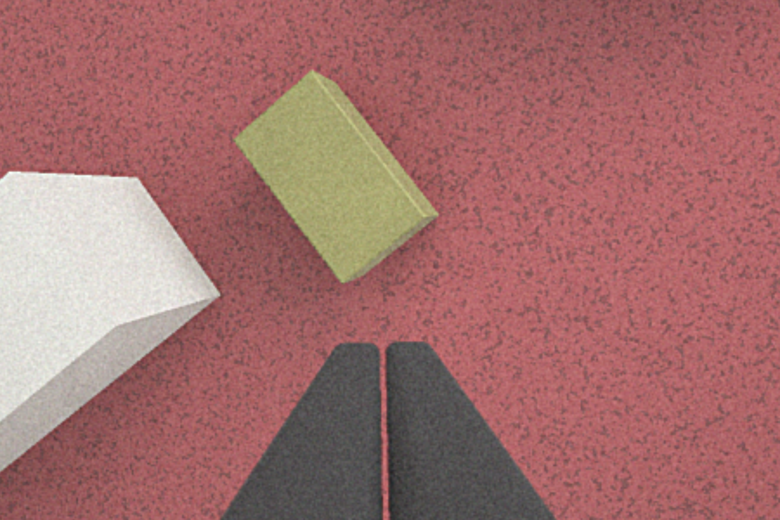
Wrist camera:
The side of the gripper that the spot at pixel (x=94, y=66) is on is the left.
The planar move that aligns the end effector with the spot at pixel (x=144, y=387) is 8 cm left and 9 cm down.
The gap from the gripper tips to the block at (x=335, y=177) is around 11 cm.
Along the tool axis, the spot at pixel (x=94, y=66) sits beyond the tool tip by 17 cm.
The camera's distance to the spot at pixel (x=144, y=387) comes out to 25 cm.
